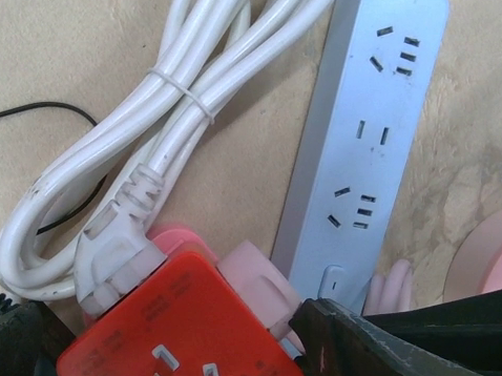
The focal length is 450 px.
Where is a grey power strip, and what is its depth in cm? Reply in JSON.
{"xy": [390, 13], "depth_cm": 19.1}
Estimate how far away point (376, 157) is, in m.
0.20
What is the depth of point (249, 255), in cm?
16.9
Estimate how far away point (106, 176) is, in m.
0.20
